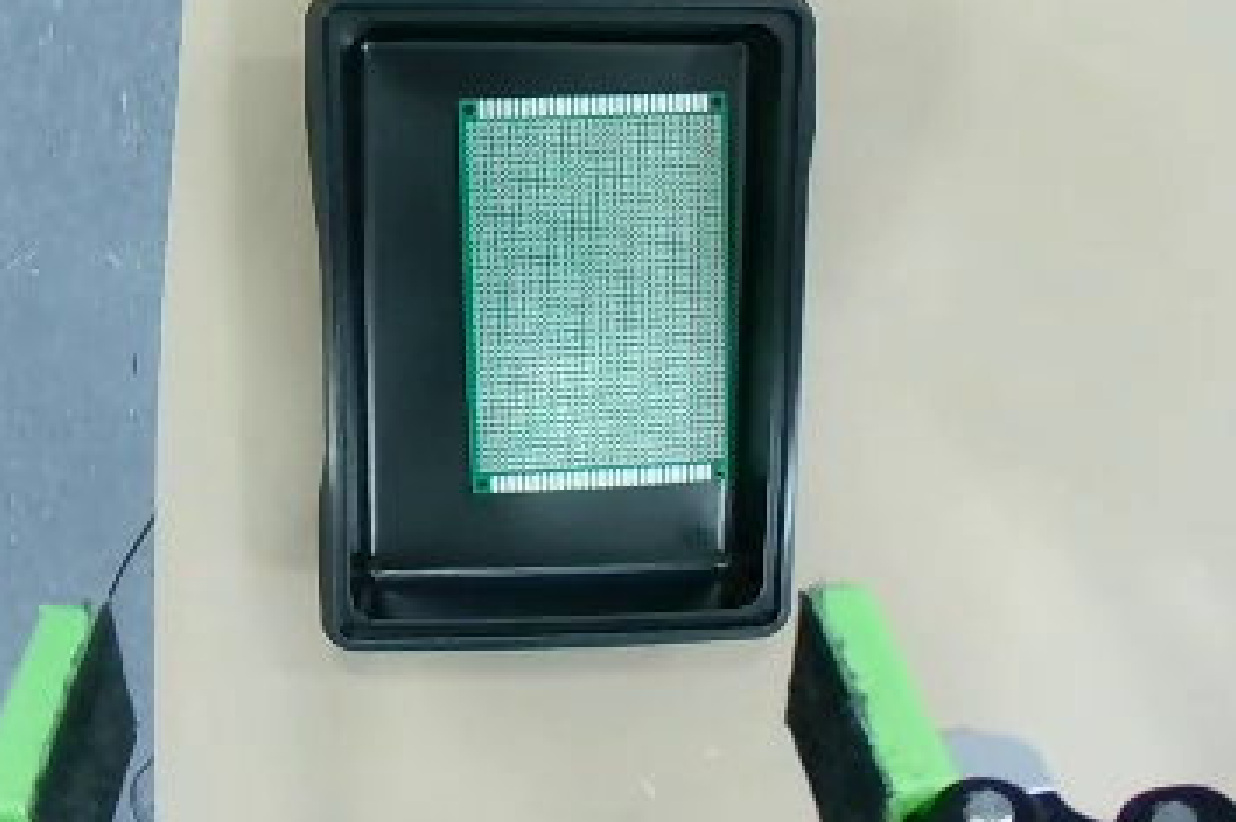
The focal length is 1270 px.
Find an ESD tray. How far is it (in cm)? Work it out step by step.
Location: (344, 323)
Endpoints: (323, 318), (803, 318)
Apparent span = 803 - 323 = 480 px
Actual span ≈ 13.3 cm
Distance = focal length × actual span / apparent span = 1270 × 13.3 / 480 = 35.2 cm
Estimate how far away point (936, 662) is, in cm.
39.8
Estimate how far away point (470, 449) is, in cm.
37.7
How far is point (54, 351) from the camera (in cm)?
125.1
